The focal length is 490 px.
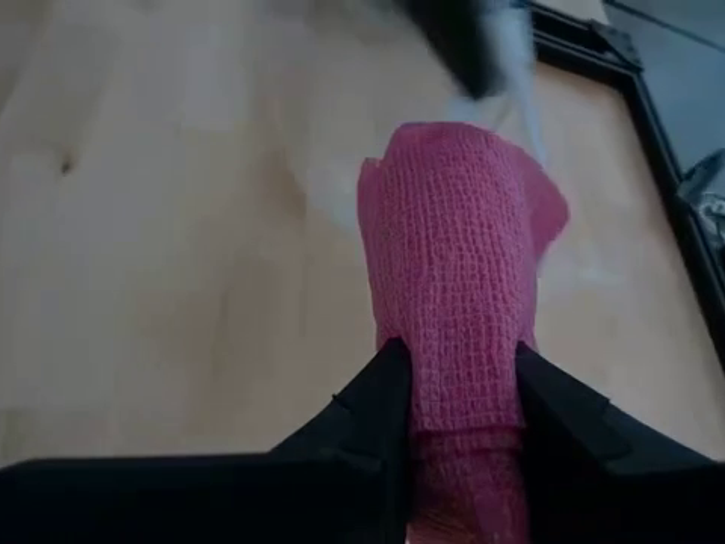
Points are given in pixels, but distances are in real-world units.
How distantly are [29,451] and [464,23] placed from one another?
0.794 feet

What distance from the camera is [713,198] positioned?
6.373 feet

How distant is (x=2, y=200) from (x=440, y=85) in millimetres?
324

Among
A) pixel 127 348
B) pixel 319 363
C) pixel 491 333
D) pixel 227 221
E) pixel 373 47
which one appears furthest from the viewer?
pixel 373 47

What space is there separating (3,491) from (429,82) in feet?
1.423

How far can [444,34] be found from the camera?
0.150 meters

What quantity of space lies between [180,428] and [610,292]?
0.318 metres

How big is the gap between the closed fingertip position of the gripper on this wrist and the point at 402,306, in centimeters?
1.8

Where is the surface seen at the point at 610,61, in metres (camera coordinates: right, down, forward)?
(0.274, -0.232, 0.513)

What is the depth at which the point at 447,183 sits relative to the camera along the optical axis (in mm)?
114

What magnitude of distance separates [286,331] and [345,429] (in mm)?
218

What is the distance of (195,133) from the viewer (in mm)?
324

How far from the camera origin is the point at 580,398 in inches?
2.85

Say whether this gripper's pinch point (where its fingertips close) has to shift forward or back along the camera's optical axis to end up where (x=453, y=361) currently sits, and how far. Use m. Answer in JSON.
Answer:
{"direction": "back", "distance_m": 0.020}

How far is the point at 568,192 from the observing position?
412mm

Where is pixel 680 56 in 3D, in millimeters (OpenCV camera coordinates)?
(1739, -1180, 2506)

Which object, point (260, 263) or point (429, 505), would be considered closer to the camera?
point (429, 505)

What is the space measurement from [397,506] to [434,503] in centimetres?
1.1

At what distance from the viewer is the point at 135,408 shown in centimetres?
24.0

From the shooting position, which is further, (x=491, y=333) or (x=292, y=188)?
(x=292, y=188)

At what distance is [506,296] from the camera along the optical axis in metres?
0.097

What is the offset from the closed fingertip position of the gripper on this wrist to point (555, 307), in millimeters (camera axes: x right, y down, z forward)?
(120, 7, 238)

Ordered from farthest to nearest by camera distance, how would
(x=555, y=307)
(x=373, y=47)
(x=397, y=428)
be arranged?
(x=373, y=47), (x=555, y=307), (x=397, y=428)

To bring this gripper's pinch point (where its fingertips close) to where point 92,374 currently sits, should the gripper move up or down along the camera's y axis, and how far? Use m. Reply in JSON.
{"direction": "down", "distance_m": 0.029}

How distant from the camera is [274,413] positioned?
0.841 ft

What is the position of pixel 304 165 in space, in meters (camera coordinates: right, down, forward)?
(-0.039, -0.072, 0.338)

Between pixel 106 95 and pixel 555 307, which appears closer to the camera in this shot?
pixel 106 95
